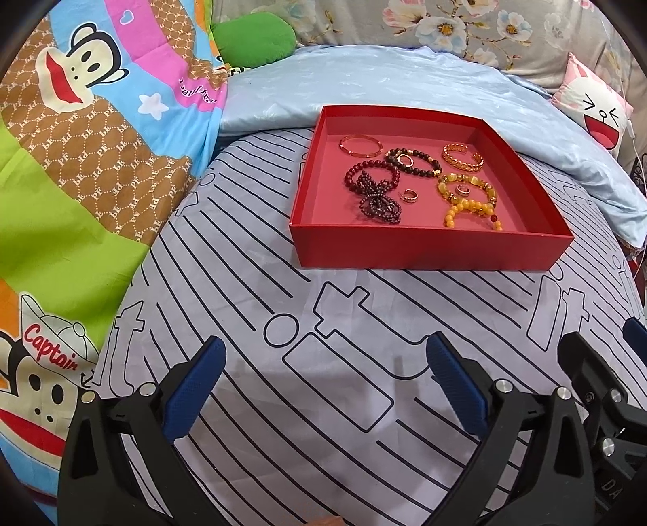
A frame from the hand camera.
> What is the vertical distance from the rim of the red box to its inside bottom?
4.9cm
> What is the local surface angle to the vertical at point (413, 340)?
90°
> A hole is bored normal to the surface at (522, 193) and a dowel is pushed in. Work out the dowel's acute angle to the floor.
4°
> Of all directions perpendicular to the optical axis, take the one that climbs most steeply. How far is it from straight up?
55°
